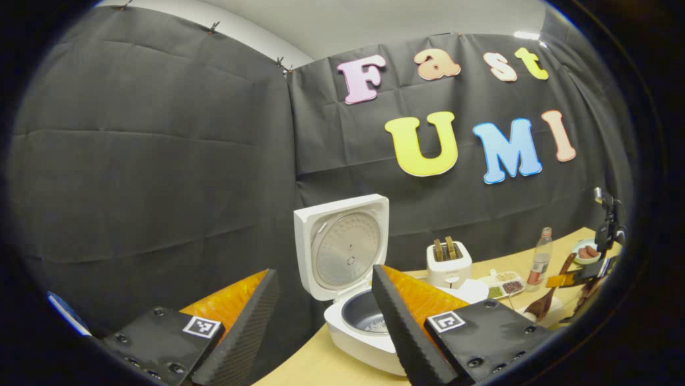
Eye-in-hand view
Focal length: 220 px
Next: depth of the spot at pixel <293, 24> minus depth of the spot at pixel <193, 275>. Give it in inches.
54.5 in.
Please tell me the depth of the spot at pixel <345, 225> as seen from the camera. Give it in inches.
18.5 in.
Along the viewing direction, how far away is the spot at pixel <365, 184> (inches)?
42.4 in.
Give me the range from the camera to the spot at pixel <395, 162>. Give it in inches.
40.1 in.
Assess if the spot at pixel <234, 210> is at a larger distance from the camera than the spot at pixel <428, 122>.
No.
